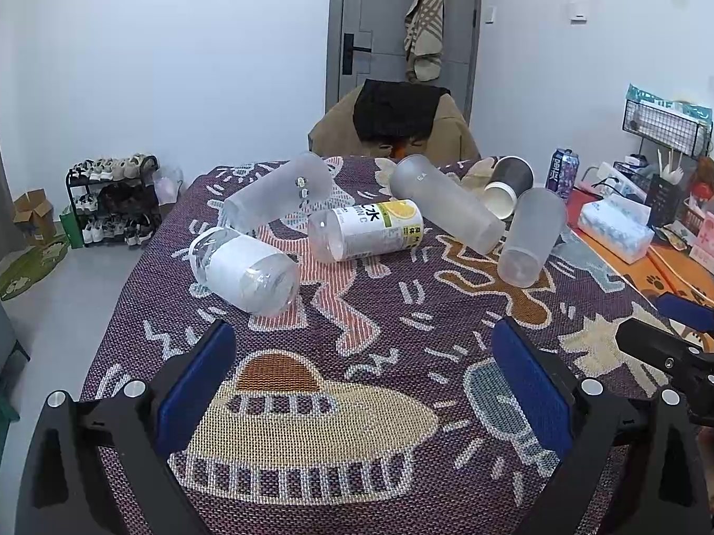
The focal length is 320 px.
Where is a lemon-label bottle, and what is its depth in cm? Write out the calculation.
Location: (368, 231)
Edge pixels: (309, 239), (423, 221)
Size in the image = √((423 − 309)² + (239 − 221)²) = 115 px
Actual size ≈ 13.6 cm
Depth = focal length × actual size / size in the image = 320 × 13.6 / 115 = 37.8 cm
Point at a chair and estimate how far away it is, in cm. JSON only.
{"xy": [338, 133], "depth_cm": 111.9}
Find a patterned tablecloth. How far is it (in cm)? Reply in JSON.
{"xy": [363, 399], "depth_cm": 22.6}
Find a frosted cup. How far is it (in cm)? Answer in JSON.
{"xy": [531, 236], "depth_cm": 36.0}
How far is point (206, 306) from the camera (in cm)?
30.1
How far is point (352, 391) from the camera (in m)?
0.232
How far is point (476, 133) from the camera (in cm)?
183.0
